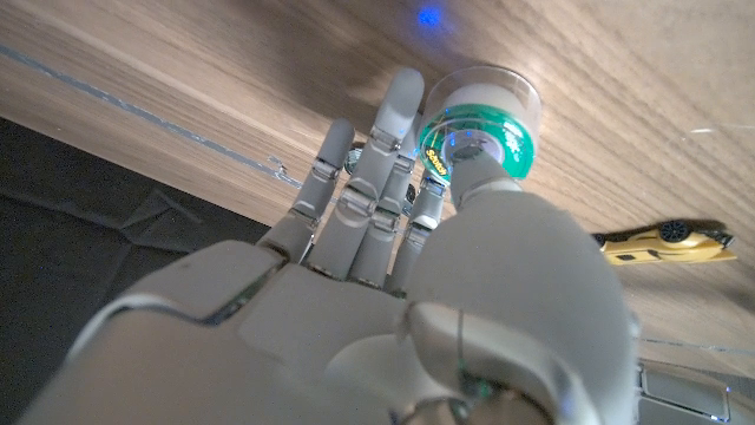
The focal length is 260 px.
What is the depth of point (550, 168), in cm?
15.5
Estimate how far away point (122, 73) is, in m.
0.200
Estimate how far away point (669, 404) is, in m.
0.211
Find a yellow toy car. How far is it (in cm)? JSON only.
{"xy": [680, 241], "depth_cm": 15.9}
